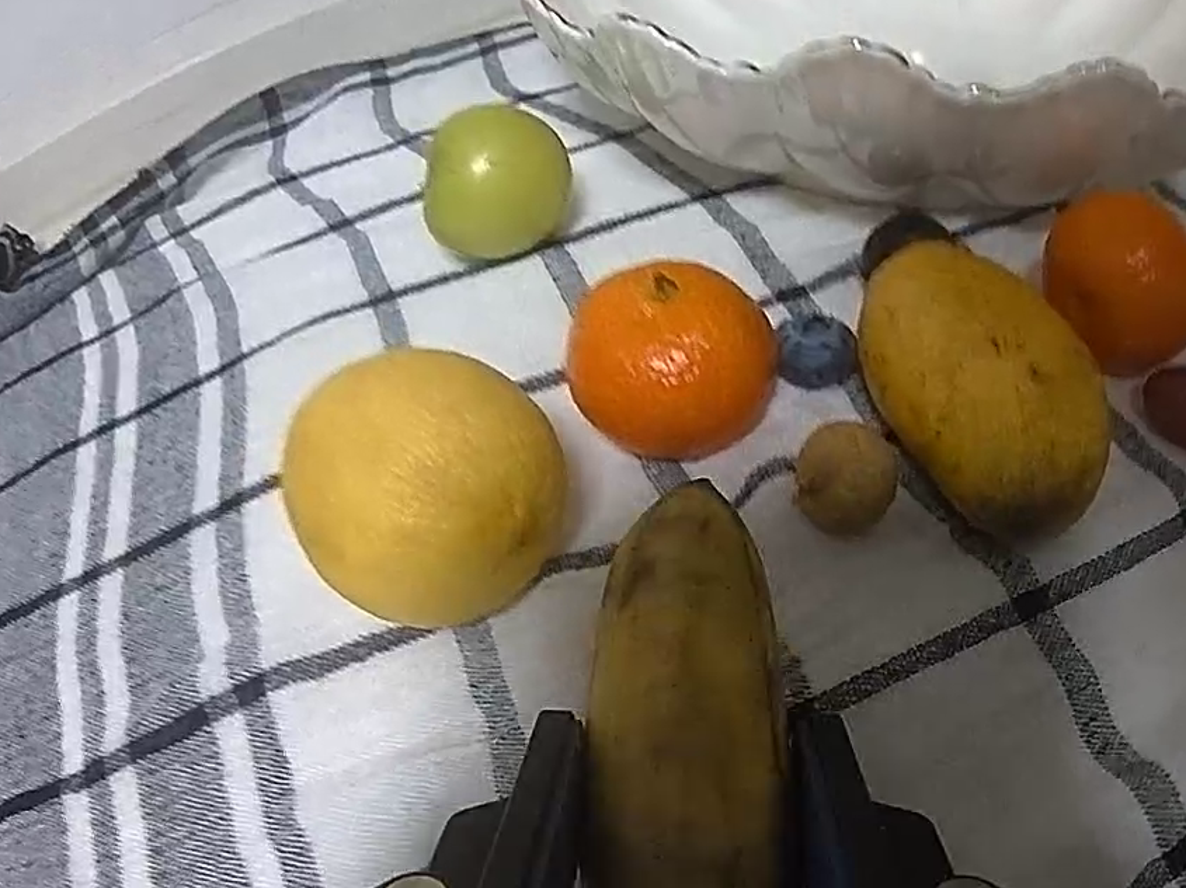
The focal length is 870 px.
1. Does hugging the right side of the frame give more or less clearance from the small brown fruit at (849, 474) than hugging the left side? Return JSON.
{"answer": "less"}
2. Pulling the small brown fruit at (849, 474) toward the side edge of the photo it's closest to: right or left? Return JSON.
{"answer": "right"}
